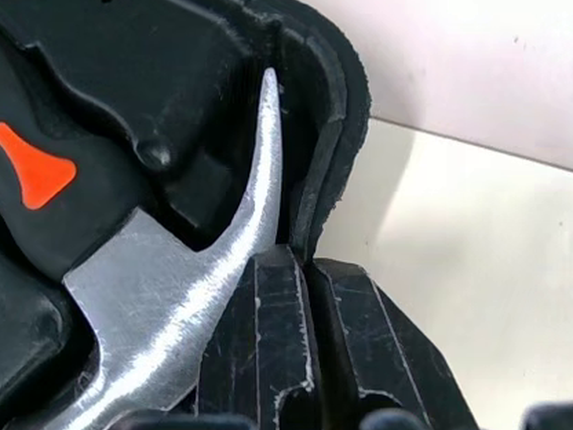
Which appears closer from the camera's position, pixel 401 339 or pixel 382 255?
pixel 401 339

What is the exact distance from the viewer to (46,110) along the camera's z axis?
0.400 ft

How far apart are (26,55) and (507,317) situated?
0.429 feet

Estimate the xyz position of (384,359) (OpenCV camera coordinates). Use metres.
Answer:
(0.013, 0.019, 0.070)

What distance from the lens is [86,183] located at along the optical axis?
0.115 meters

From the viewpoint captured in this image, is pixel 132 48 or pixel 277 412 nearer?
pixel 277 412

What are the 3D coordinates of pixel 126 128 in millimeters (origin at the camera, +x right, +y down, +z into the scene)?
(-36, -19, 123)

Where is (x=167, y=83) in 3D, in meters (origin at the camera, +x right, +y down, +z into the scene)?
(-0.028, -0.030, 0.128)

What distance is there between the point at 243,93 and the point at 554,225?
83 mm

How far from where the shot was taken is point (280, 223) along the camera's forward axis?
0.396 feet

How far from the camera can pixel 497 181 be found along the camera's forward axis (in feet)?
0.457

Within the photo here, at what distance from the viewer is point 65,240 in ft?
0.363

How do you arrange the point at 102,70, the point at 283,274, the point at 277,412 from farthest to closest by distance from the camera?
the point at 102,70 → the point at 283,274 → the point at 277,412

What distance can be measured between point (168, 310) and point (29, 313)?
3.1 centimetres

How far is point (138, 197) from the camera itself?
11.8 cm

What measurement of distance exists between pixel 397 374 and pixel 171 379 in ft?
0.175

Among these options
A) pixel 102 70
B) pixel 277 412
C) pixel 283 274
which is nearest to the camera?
pixel 277 412

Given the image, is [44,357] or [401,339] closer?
[401,339]

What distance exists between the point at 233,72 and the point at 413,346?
3.30 inches

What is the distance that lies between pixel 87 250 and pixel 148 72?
0.045 meters

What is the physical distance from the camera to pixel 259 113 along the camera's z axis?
4.92 inches

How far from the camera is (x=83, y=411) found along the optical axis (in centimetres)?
10.4

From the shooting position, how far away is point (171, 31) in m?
0.133
